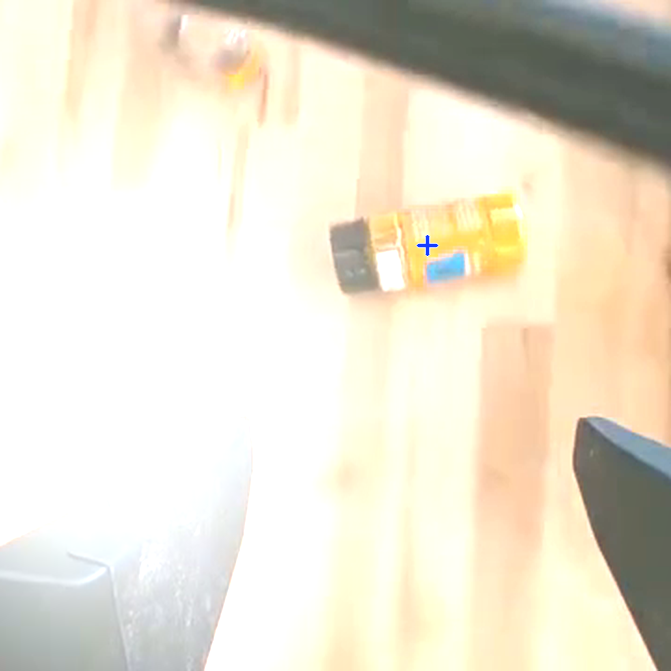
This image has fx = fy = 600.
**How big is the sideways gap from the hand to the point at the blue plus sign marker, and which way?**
2.8cm to the right.

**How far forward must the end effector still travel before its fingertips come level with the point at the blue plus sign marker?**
24.6cm.

